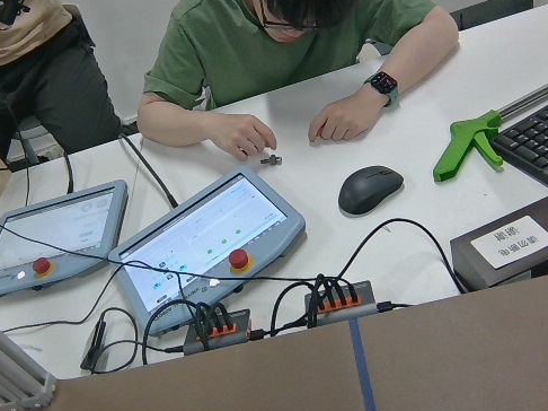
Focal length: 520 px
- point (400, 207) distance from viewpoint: 32.3 inches
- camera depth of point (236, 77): 44.6 inches
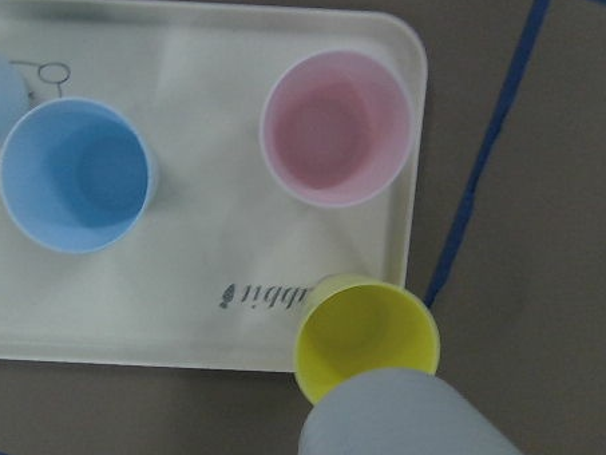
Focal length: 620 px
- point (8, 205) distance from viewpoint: 12.1 inches
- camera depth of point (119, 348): 15.7 inches
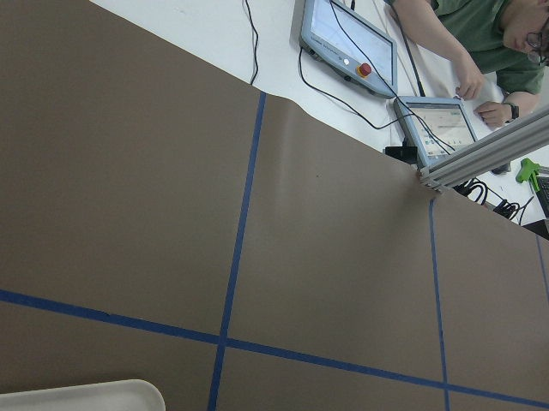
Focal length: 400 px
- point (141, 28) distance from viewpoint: 22.4 inches
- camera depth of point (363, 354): 22.7 inches
